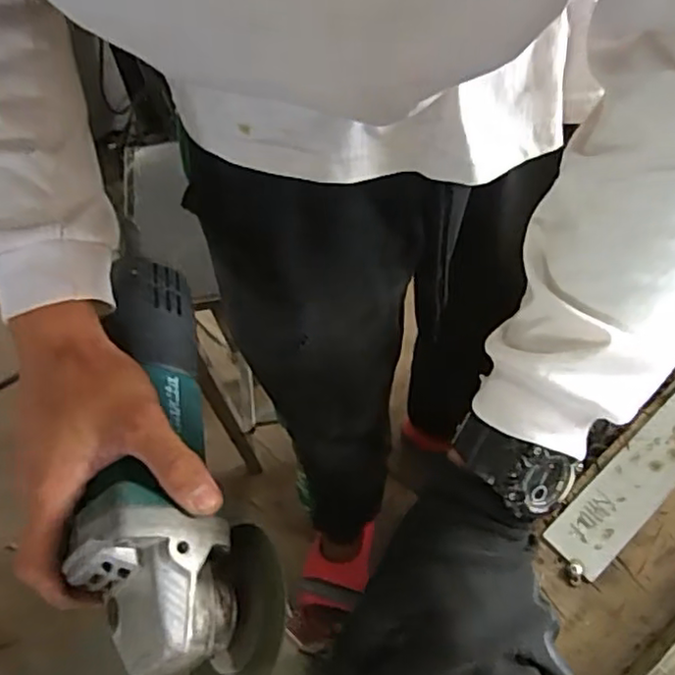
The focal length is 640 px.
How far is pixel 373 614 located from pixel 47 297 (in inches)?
9.31

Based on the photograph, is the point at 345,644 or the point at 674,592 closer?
the point at 345,644

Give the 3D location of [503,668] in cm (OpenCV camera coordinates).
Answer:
(7.9, 15.6, 28.1)

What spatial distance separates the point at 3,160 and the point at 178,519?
0.676 ft

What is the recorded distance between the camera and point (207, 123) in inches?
17.90

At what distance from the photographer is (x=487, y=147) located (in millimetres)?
431

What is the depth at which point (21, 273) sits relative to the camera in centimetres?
36.1

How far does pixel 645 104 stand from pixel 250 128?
26.3 centimetres

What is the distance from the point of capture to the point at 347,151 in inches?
16.85

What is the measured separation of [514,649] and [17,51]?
38.8cm

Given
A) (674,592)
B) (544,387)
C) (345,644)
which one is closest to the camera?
(544,387)

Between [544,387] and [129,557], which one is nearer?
[544,387]

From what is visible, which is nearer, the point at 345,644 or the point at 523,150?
the point at 345,644

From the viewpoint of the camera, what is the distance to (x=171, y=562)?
1.077 feet

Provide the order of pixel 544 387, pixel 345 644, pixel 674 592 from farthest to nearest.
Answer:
pixel 674 592 > pixel 345 644 > pixel 544 387

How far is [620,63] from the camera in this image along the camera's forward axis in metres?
0.284

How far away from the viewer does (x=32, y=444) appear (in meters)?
0.352

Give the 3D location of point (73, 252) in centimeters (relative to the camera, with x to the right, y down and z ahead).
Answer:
(-13.7, -4.3, 37.0)

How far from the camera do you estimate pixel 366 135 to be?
0.422m

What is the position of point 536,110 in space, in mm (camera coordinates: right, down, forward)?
(139, -153, 432)

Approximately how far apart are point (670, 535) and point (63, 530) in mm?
380

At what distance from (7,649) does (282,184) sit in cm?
106.1

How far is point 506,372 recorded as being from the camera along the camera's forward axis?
1.013ft
